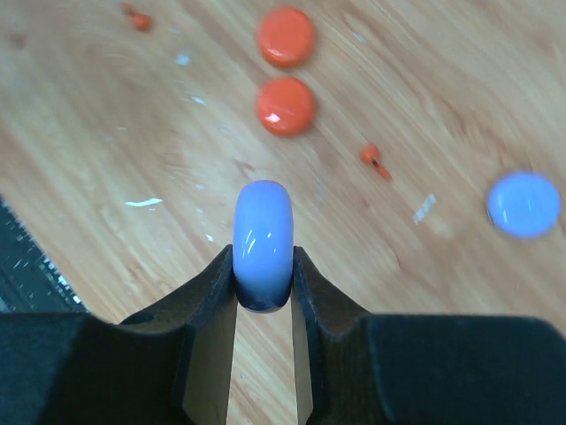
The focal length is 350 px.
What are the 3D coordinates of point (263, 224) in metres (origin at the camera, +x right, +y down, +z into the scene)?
(-0.006, 0.005, 0.115)

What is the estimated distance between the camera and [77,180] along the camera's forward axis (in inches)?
12.90

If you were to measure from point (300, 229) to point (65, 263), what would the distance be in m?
0.229

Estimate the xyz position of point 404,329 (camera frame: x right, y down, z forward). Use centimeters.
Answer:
(1.2, 1.2, 3.3)

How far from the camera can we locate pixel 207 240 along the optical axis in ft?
1.018

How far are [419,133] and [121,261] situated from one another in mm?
290

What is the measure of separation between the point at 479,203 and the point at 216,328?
26.6cm

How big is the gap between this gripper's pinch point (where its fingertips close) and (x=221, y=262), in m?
0.030

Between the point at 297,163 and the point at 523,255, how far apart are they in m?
0.200

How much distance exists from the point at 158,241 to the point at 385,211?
204 mm

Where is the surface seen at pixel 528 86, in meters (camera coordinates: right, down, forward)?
(0.202, -0.101, 0.277)

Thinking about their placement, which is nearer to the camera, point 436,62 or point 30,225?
point 436,62

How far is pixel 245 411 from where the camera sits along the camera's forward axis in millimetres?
304

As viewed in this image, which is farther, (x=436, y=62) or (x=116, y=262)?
(x=116, y=262)

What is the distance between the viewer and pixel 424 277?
28.6cm

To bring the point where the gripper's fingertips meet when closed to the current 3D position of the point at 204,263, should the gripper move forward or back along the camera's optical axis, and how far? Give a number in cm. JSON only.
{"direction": "forward", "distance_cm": 16.1}

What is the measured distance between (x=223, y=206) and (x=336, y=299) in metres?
0.231

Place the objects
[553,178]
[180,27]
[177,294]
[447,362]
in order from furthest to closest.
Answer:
1. [180,27]
2. [553,178]
3. [177,294]
4. [447,362]

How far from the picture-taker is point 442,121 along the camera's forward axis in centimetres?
28.5

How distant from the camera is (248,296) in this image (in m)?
0.114

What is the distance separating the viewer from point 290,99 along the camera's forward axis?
281mm

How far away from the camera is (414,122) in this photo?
11.35 inches

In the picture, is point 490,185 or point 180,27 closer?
point 490,185

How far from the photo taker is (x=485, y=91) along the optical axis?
28.1 cm

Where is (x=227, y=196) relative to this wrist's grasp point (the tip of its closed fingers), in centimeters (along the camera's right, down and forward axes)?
(-4.1, -3.2, 15.9)

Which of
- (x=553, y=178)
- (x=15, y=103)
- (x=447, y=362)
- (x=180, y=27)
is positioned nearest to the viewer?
(x=447, y=362)

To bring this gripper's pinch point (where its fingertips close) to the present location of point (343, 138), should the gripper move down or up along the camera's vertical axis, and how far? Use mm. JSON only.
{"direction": "up", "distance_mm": 81}
